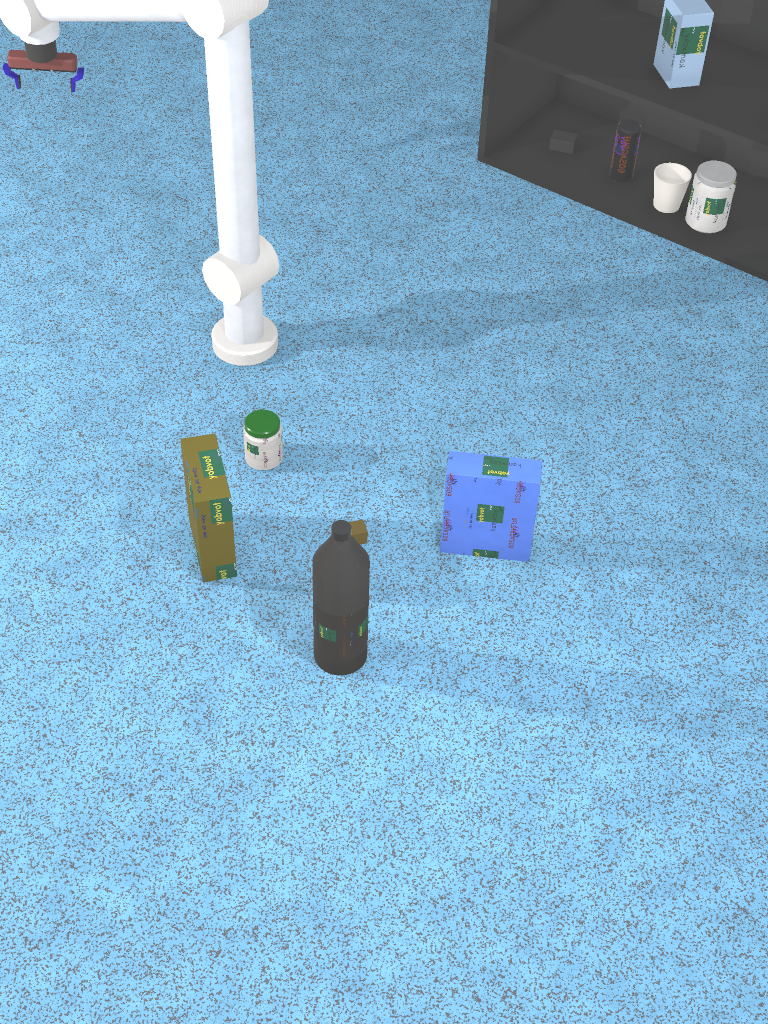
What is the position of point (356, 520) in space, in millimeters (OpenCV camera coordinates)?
(-49, 15, 2610)

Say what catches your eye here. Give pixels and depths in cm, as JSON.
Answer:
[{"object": "jar", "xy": [263, 440], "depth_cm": 262.7}, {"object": "box", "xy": [490, 505], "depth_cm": 246.0}]

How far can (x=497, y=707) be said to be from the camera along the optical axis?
234.5cm

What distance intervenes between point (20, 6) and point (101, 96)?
0.881m

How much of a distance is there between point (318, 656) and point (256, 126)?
157.9 cm

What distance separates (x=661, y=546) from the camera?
2586 millimetres

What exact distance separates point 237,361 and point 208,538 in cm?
55.6

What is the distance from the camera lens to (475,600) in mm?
2492

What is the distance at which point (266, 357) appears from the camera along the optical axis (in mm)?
2881

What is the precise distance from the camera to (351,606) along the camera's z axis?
2253mm

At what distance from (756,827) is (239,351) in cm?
132.2

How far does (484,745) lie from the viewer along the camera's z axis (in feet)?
7.530

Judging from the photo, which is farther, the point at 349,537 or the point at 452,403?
the point at 452,403

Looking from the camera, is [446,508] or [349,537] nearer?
[349,537]

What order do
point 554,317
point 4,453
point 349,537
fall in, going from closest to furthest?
point 349,537, point 4,453, point 554,317

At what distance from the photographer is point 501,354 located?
2921 millimetres

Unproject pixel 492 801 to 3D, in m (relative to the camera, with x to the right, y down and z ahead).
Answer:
(0.165, 0.440, 2.227)

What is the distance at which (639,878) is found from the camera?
7.040 feet
